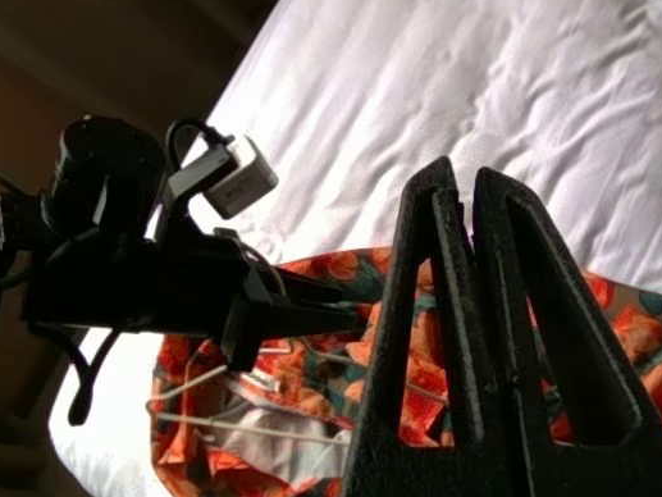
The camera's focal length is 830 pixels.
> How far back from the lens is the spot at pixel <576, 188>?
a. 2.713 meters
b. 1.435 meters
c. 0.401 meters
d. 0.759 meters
d
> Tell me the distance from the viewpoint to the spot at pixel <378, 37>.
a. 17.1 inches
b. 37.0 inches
b
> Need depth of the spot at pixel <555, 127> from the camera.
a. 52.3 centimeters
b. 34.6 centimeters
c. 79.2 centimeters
c
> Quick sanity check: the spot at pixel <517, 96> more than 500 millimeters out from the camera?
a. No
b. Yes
b
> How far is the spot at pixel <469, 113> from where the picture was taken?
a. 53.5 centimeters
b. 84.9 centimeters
b
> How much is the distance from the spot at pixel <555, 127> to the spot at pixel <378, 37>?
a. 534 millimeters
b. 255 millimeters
b
